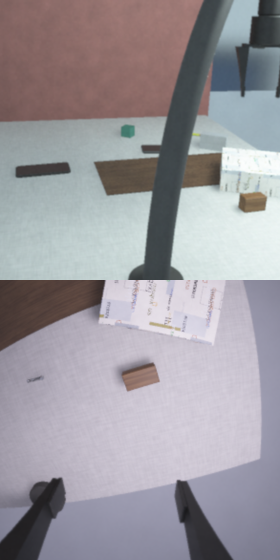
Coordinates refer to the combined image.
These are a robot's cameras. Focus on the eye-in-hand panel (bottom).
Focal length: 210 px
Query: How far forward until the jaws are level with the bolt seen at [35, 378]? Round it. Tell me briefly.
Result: I'd say 0.26 m.
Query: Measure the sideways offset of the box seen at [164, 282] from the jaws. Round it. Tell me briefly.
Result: 0.05 m to the right, roughly.
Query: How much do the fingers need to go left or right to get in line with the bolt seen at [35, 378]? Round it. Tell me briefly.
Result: 0.17 m to the left to line up with the bolt seen at [35, 378].
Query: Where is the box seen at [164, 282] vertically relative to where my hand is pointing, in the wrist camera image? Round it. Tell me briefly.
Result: Jog 0.16 m up.
